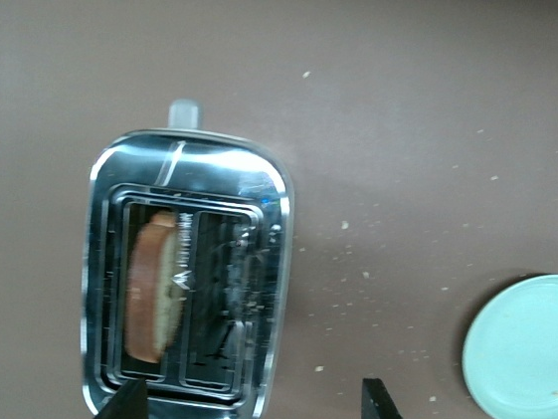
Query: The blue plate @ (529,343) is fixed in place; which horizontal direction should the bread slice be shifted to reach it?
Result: Right.
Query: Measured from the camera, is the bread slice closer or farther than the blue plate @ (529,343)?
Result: Closer.
